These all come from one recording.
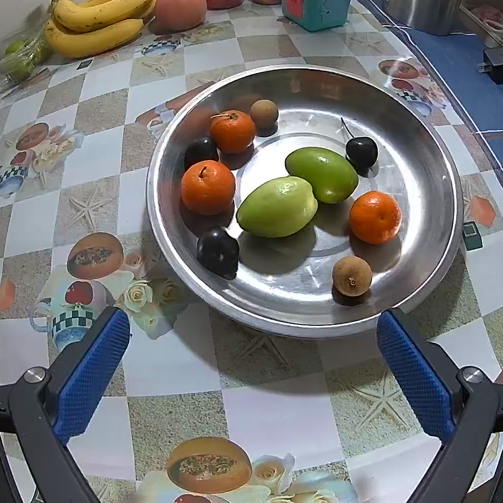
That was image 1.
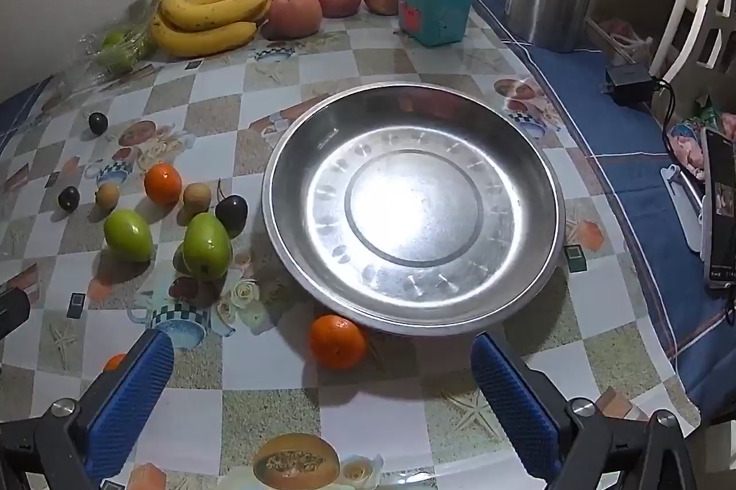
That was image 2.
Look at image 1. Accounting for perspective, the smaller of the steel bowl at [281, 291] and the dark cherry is the dark cherry.
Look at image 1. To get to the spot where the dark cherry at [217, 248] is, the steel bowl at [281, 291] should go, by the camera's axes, 4.2 centimetres to the left, 3.0 centimetres up and 0.7 centimetres back.
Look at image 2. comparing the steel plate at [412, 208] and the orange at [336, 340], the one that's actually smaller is the orange.
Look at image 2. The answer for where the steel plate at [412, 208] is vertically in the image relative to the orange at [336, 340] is up.
